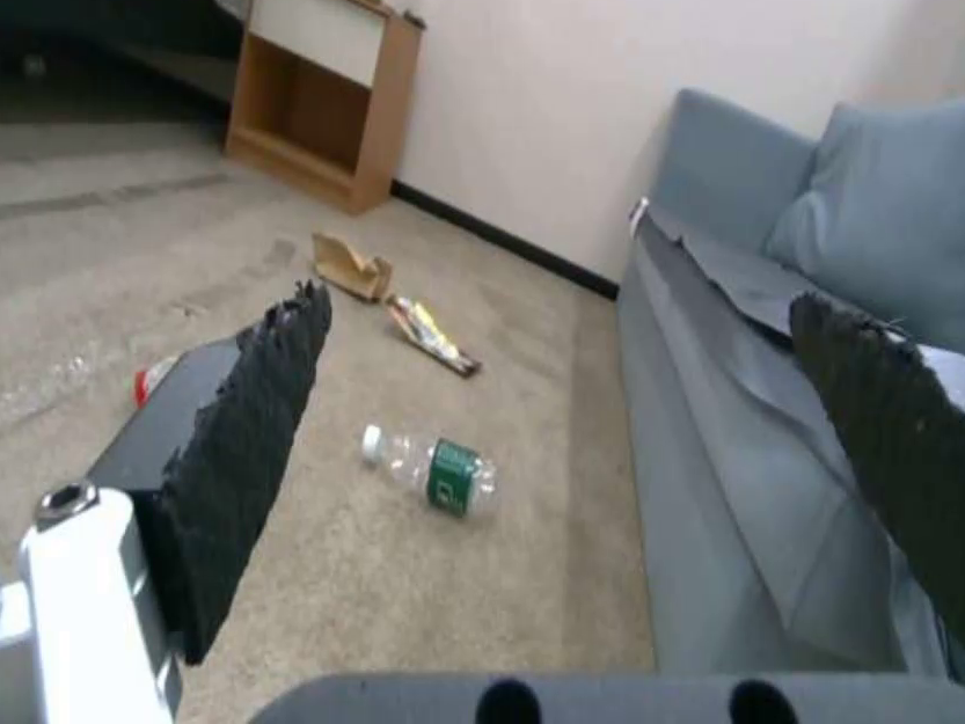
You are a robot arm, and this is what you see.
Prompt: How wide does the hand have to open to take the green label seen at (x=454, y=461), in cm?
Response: 5.6 cm

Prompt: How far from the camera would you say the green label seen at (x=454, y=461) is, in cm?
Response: 72.2 cm

